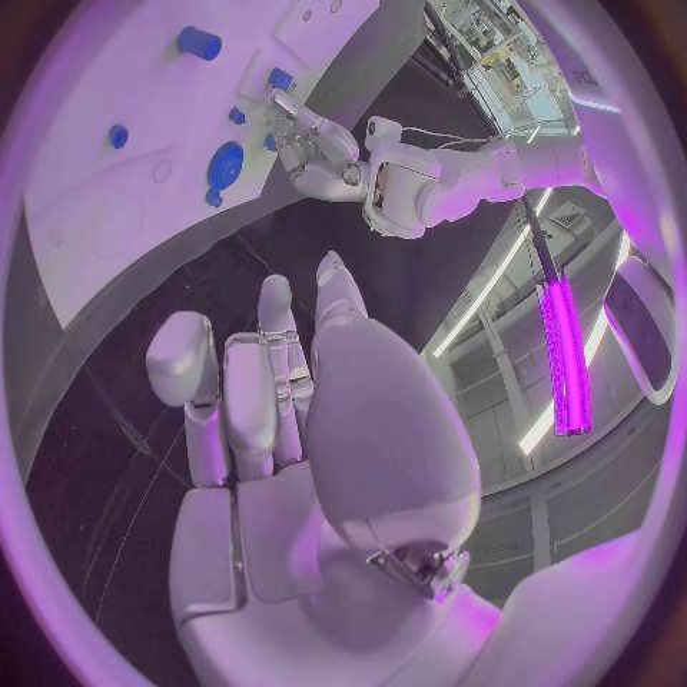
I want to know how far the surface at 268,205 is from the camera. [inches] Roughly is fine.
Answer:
approx. 17 inches
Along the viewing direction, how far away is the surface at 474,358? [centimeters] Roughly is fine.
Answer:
approx. 248 centimeters
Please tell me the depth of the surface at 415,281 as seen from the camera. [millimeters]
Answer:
approx. 1169 millimeters
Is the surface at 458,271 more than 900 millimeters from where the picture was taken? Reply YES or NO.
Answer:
YES
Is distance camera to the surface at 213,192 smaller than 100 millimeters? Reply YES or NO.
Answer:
NO
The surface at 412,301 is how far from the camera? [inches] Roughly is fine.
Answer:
approx. 48 inches
